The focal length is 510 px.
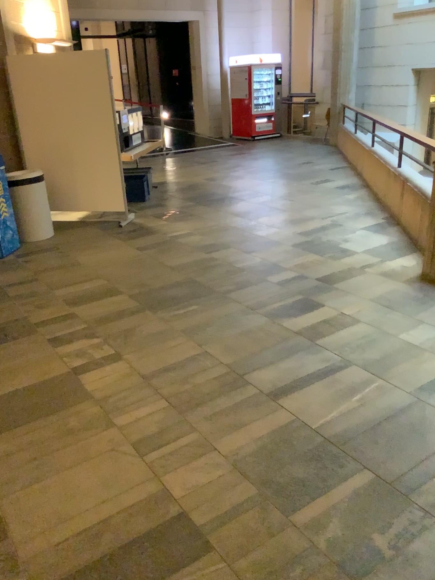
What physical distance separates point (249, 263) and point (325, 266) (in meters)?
0.68

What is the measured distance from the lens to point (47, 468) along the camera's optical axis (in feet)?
7.45

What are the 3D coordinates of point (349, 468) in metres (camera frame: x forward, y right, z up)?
(2.19, 0.57, -0.77)

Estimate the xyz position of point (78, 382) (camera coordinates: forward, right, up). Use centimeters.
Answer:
(292, -80, -54)

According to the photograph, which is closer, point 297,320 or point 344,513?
point 344,513

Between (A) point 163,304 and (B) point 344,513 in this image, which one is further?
(A) point 163,304

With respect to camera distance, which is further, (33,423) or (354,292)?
(354,292)

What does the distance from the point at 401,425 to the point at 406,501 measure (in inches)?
18.8

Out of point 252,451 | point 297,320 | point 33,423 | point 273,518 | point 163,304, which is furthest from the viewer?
point 163,304

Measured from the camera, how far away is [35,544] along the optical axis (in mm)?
1906

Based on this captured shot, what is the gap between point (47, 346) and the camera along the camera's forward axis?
3329 mm

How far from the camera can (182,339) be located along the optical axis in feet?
10.9

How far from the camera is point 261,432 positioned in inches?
96.1

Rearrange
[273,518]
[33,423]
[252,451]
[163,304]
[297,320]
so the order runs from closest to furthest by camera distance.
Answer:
1. [273,518]
2. [252,451]
3. [33,423]
4. [297,320]
5. [163,304]

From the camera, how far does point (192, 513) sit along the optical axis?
2005mm

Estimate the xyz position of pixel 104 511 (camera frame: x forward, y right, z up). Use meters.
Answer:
(2.04, -0.45, -0.89)

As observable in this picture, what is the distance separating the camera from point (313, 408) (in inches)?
102

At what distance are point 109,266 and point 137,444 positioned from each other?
2612 millimetres

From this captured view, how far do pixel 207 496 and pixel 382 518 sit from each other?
0.69m

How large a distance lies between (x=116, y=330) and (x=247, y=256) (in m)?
1.74

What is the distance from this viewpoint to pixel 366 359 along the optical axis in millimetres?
3014

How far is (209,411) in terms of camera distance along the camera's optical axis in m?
2.62

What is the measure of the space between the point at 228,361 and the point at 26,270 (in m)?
2.61
